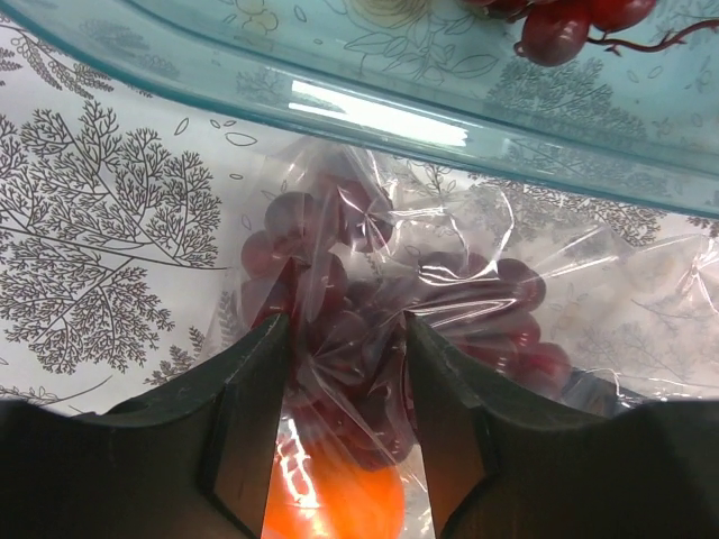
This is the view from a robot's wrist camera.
Q1. depth from camera for the orange fruit
A rough figure will do.
A1. About 7 inches.

